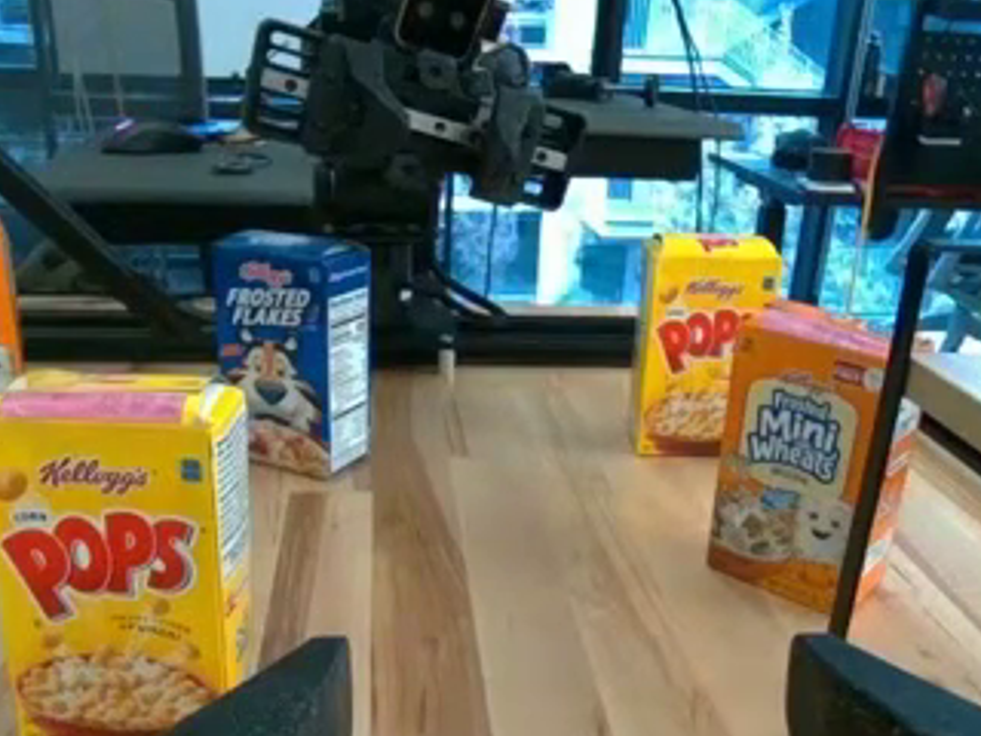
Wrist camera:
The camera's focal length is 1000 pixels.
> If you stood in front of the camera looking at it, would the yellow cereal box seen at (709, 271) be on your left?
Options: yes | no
yes
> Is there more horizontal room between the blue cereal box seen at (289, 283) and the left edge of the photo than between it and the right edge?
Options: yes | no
no
